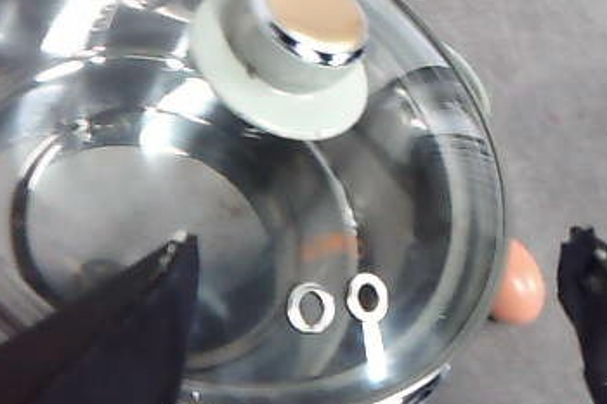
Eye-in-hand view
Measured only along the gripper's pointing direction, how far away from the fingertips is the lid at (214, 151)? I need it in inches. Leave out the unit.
10.2
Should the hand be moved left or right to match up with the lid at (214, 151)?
left
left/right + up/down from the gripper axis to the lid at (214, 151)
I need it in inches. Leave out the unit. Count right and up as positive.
[-3.5, -3.9]
